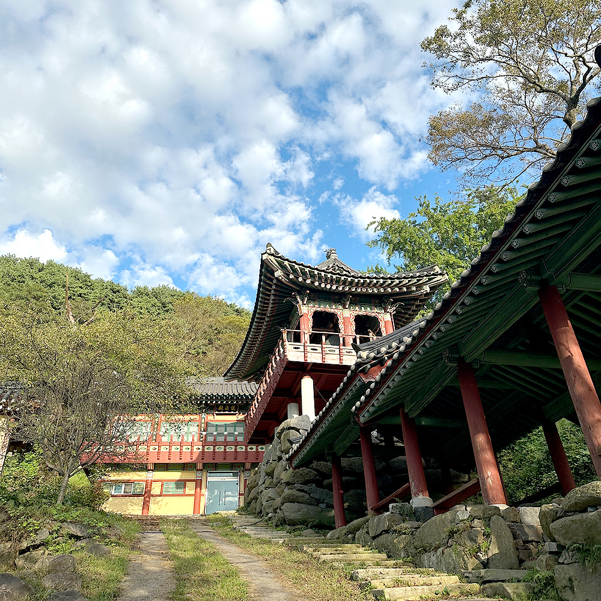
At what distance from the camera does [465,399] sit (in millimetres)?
7336

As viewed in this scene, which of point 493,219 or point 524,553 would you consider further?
point 493,219

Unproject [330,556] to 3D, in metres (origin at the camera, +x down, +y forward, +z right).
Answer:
(4.46, 8.30, 0.53)

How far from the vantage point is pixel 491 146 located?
1989 cm

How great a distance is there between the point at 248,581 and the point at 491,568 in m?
3.69

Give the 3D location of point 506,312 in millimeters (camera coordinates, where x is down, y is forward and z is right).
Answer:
(166, 6414, 2778)

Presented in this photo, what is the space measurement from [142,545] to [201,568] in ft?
12.3

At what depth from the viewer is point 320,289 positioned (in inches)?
810

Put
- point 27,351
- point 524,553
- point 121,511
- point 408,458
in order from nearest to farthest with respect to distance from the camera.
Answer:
point 524,553, point 408,458, point 27,351, point 121,511

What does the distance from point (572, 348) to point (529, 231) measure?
154 cm

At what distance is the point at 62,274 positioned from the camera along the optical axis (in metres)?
50.9

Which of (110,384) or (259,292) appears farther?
(259,292)

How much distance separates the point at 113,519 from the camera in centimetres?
1359

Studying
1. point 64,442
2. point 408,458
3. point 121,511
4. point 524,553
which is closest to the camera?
point 524,553

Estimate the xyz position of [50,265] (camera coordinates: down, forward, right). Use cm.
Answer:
(-388, 5241, -2753)

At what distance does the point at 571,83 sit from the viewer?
55.8 feet

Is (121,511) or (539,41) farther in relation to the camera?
(121,511)

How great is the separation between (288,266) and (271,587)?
13.5m

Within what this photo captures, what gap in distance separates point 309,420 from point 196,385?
471 inches

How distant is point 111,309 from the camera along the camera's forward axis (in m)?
46.6

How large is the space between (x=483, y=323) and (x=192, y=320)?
1549 inches

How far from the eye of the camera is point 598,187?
465 centimetres

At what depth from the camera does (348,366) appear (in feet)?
63.4
